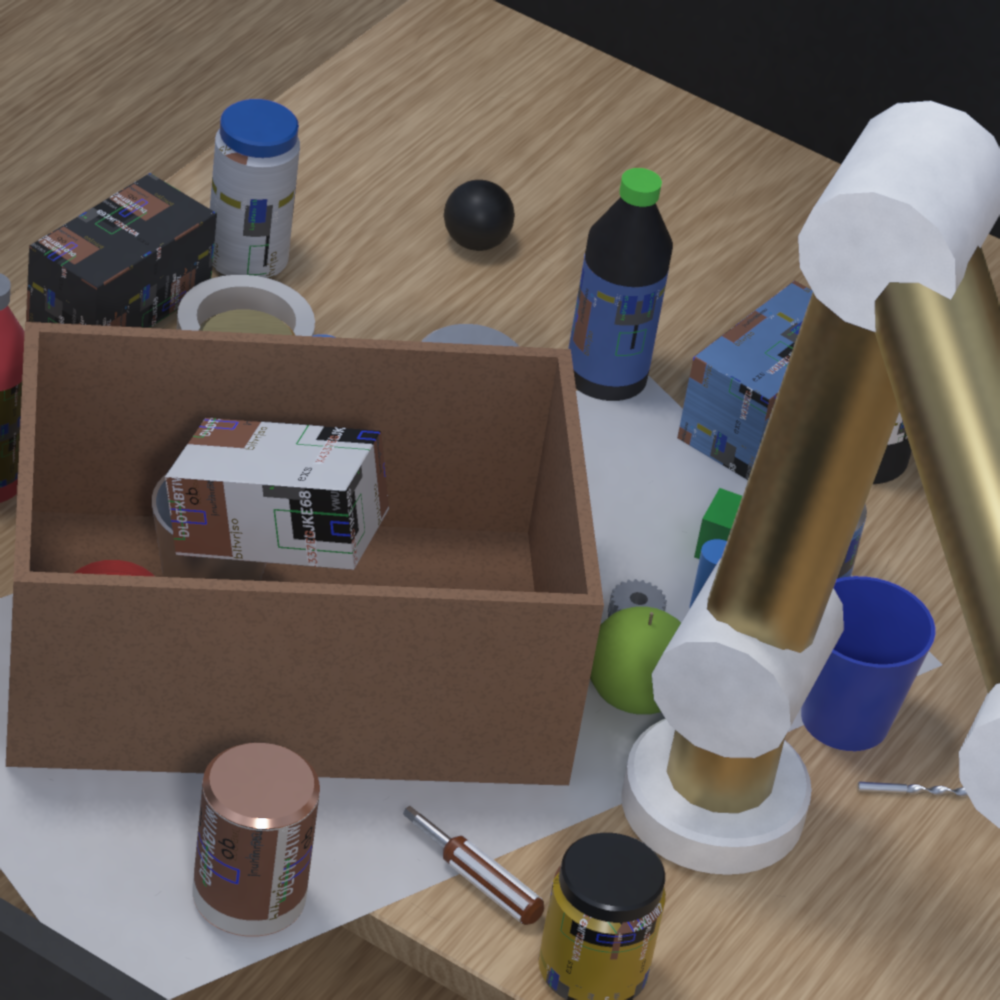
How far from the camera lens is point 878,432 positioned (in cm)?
217.1

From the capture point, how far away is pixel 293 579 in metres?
2.559

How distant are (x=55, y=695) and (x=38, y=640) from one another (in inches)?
2.02

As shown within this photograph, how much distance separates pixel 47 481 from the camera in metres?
2.561

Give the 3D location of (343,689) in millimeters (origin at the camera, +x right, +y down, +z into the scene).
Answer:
(-103, 125, 2367)

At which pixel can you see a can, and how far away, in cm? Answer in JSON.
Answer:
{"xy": [255, 839], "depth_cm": 224.4}

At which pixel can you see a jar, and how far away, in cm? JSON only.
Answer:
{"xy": [603, 919], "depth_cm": 224.1}

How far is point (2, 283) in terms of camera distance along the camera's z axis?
8.165ft

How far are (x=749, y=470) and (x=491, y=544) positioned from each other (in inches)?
8.58

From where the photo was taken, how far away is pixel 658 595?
257.1 cm

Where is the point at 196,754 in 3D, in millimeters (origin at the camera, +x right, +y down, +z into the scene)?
(-202, 170, 2399)

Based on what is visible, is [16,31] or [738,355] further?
[16,31]

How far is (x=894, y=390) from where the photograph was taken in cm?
207.9

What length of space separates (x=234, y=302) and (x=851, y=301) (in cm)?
80.8

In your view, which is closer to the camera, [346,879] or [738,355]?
[346,879]

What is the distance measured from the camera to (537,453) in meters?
2.575

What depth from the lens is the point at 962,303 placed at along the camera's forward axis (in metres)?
2.051

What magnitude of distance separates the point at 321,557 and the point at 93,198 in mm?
1538

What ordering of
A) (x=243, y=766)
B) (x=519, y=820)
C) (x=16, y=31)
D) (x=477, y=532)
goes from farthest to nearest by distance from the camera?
(x=16, y=31), (x=477, y=532), (x=519, y=820), (x=243, y=766)
